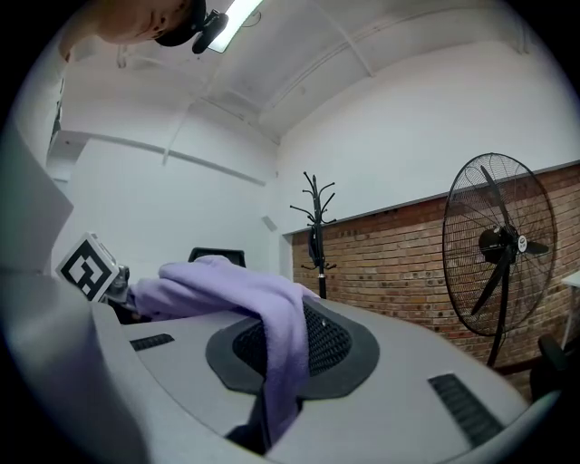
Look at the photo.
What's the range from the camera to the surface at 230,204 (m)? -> ~1.445 m
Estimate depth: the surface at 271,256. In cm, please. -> ~167.9 cm
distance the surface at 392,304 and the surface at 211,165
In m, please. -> ~2.182 m
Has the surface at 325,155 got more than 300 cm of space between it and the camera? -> no
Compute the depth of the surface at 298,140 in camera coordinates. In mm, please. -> ~1698 mm
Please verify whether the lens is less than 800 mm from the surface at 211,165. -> no
